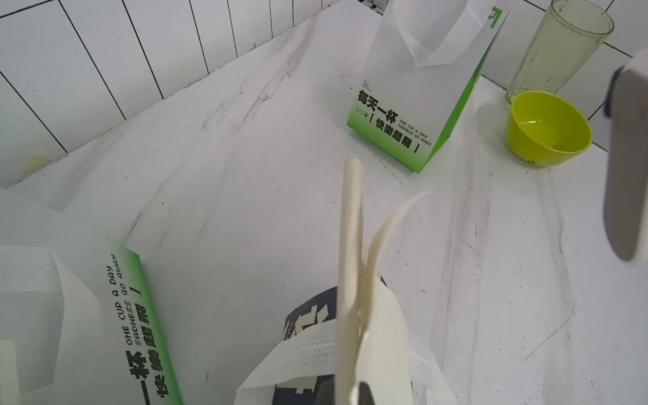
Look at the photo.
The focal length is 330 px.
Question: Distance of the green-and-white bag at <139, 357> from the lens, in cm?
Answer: The camera is 24.7 cm from the green-and-white bag at <139, 357>.

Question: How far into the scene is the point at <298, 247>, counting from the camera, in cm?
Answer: Looks like 36.3 cm.

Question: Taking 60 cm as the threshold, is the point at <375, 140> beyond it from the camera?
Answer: No.

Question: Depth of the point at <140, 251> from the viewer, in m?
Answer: It's about 0.346 m away.

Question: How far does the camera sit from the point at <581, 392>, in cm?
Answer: 30.7 cm.

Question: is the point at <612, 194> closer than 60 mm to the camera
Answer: No.

